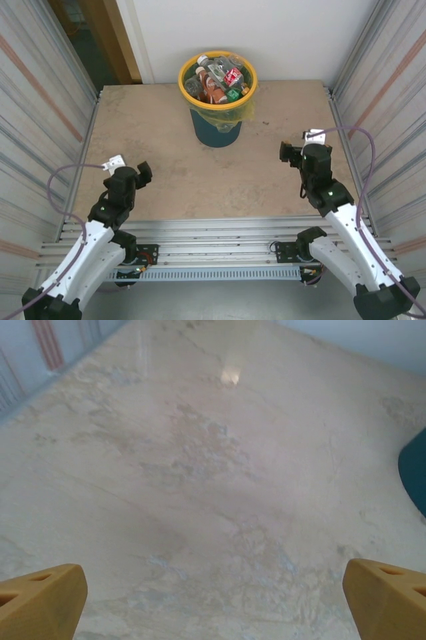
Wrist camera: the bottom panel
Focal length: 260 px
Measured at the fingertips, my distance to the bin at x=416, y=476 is 35.0 centimetres.
